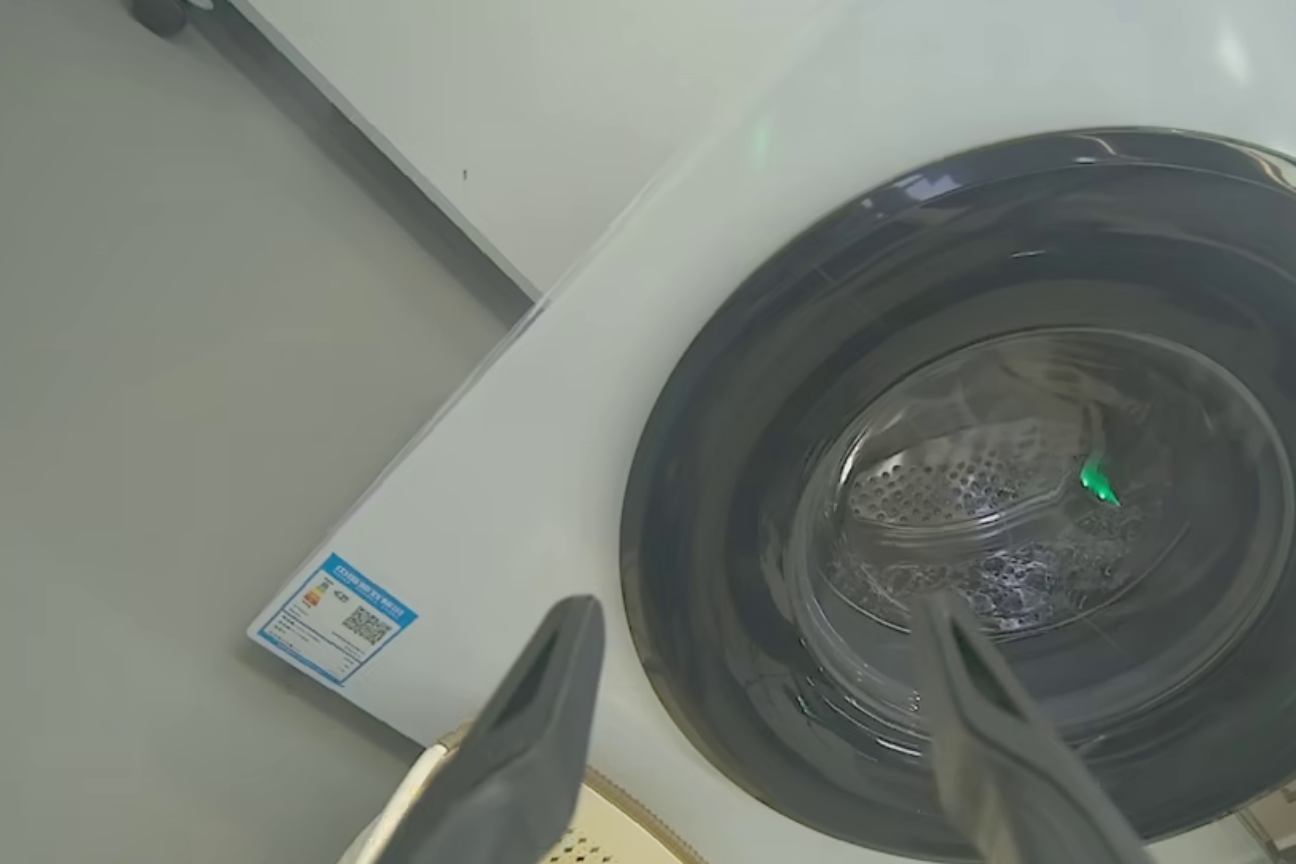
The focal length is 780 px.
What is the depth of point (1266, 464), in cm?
43.4
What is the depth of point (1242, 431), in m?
0.43
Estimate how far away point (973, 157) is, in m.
0.35
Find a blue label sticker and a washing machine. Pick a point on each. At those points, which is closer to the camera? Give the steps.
Blue label sticker: pixel (338, 619), depth ≈ 51.6 cm
Washing machine: pixel (1146, 321), depth ≈ 38.3 cm
Compare the depths: 38.3 < 51.6
Answer: washing machine
